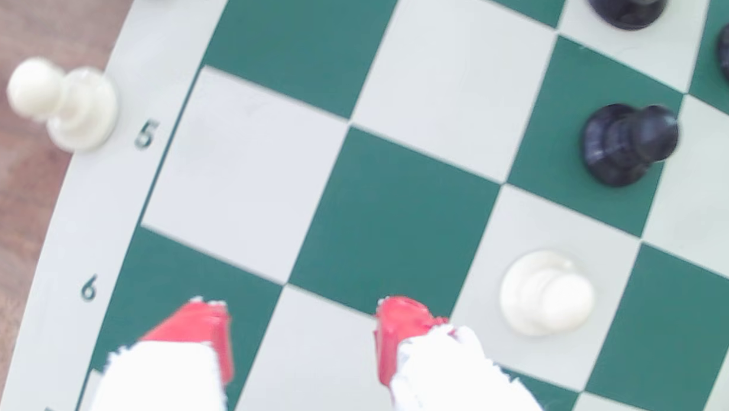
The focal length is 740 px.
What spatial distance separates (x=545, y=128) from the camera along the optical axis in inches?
6.30

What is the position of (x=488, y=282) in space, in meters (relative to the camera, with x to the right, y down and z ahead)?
(0.028, 0.017, 0.159)

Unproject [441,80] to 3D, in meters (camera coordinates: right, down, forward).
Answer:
(0.017, -0.028, 0.160)

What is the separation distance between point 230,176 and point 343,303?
1.48 inches

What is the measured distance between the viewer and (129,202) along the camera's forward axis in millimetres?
161

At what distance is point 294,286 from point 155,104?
5.2 cm

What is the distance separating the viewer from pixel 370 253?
16.0 cm

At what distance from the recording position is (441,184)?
16.0cm

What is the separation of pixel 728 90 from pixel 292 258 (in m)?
0.115

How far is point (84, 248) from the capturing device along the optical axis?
160 mm

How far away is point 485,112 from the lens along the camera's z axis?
0.160m

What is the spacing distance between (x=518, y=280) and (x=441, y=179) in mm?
28

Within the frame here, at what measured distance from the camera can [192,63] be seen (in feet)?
0.528

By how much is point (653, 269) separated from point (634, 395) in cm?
3.1

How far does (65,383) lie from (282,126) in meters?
0.081

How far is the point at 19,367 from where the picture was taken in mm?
160

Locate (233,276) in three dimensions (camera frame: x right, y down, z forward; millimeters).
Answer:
(-29, 16, 160)

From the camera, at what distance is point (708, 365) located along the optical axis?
15.8cm
